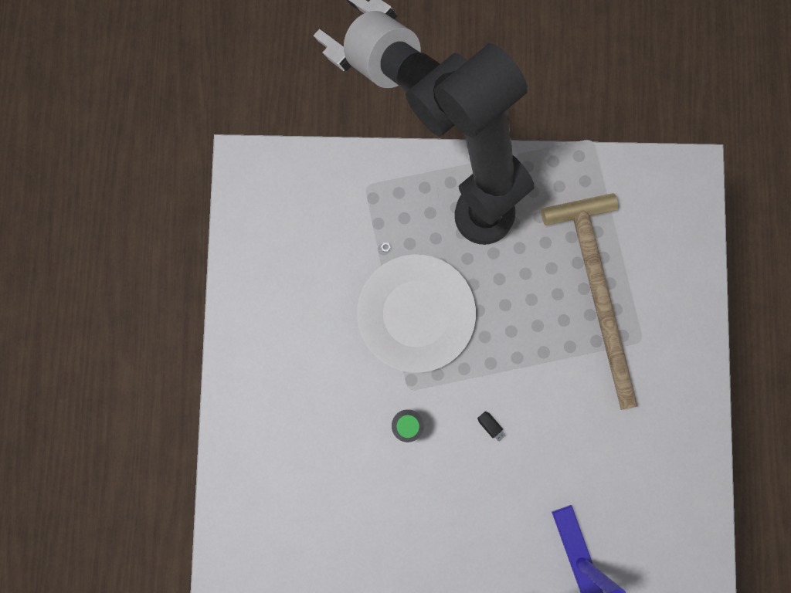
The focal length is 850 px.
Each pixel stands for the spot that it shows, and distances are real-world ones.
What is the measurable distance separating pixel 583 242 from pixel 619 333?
5.66 inches

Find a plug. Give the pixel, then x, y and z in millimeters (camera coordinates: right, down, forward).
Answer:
[491, 425], at (140, 189, 1242)

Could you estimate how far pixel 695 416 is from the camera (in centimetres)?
125.2

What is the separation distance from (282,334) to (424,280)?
0.227m

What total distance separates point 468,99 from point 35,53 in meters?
1.664

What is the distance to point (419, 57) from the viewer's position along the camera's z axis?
3.403 feet

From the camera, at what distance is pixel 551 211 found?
4.151 ft

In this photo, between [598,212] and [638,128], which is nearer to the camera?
[598,212]

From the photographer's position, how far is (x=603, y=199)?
1.267 metres

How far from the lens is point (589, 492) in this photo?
123.9 cm

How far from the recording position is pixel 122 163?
6.930 ft

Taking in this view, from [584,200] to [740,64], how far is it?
1.132m

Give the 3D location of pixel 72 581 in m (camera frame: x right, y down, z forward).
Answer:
(-0.751, 0.663, 1.983)

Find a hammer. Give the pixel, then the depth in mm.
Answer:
(598, 283), 1251 mm

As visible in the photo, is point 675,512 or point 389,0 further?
point 389,0

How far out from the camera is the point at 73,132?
6.966 feet

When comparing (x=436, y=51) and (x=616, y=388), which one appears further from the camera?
(x=436, y=51)

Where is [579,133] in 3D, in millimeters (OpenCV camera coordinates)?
(458, -404, 2116)

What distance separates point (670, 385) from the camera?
1258 millimetres
